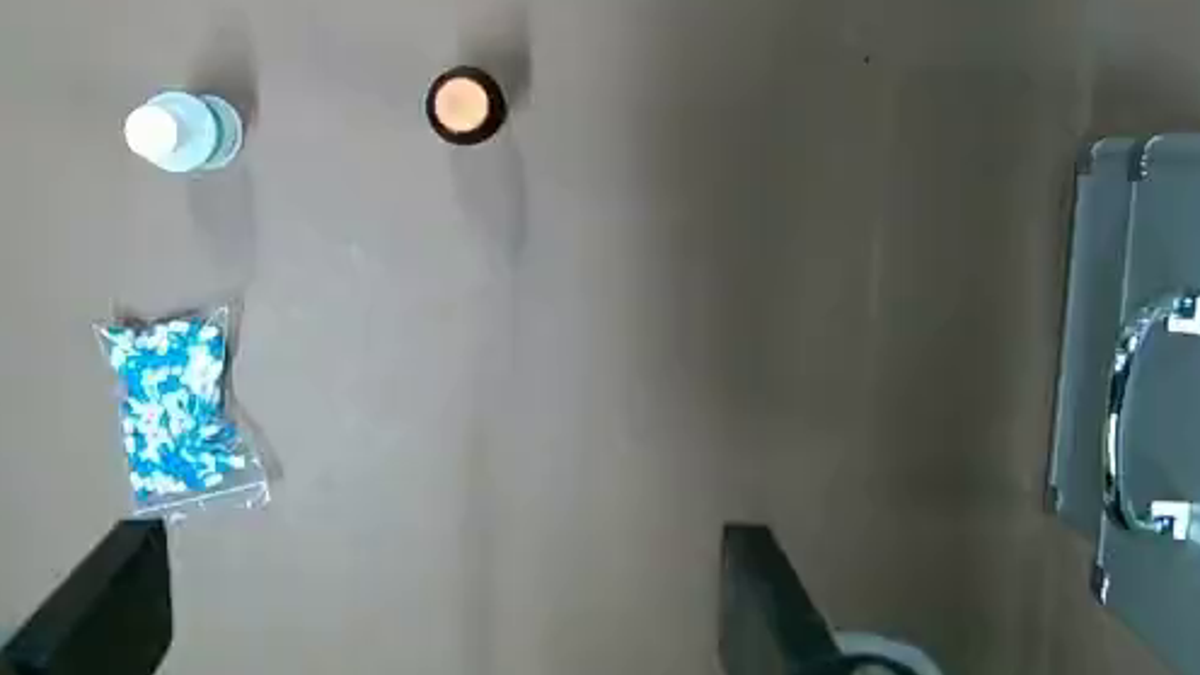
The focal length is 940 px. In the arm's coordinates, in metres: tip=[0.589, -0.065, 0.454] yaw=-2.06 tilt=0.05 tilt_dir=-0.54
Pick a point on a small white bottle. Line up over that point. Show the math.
Small white bottle: at (182, 134)
Spot straight below the gripper: (497, 256)
Gap right in the picture ≈ -0.174 m
Gap up in the picture ≈ 0.077 m
Picture right, in the arm's axes = (cos(yaw), sin(yaw)) = (cos(-2.06), sin(-2.06)) = (-0.470, -0.883)
Picture up, in the arm's axes = (-sin(yaw), cos(yaw)) = (0.883, -0.470)
Move = gap right × picture right + gap up × picture up = -0.174 × (-0.470, -0.883) + 0.077 × (0.883, -0.470) = (0.150, 0.117) m
Goal = tip + move = (0.589, -0.065) + (0.150, 0.117) = (0.739, 0.052) m
Distance to move = √(0.150² + 0.117²) = 0.190 m
Lined up before moving (within 0.02 m)? 0.190 ≥ 0.02, so no
